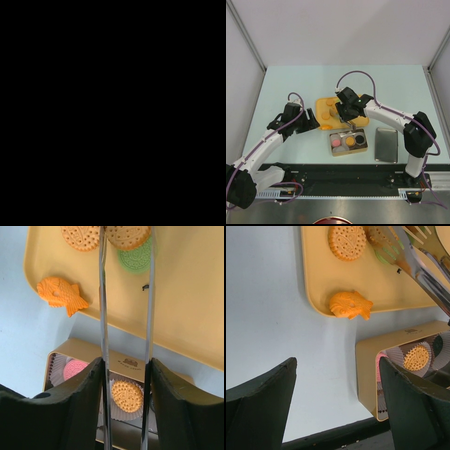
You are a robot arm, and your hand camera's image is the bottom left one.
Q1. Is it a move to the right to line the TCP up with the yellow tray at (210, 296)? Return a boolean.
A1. true

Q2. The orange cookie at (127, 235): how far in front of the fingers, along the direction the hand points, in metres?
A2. About 0.118 m.

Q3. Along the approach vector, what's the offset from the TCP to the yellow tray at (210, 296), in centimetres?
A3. 8.9 cm in the pointing direction.

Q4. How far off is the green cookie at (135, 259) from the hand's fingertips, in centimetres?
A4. 11.7 cm in a straight line.

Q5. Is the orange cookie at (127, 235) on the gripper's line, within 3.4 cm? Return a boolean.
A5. false

